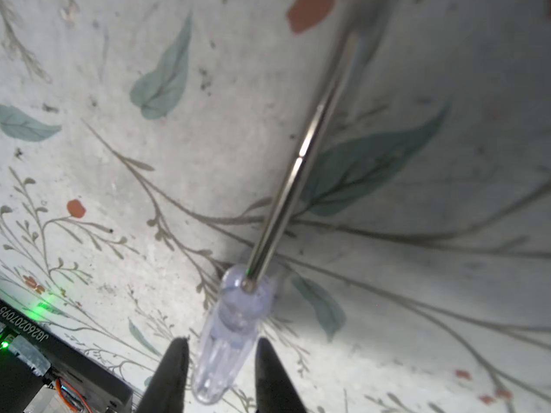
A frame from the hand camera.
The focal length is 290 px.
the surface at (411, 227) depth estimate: 6.8 centimetres
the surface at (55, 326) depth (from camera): 18.2 centimetres
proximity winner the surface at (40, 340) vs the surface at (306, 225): The surface at (306, 225)
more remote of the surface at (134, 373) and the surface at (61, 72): The surface at (134, 373)
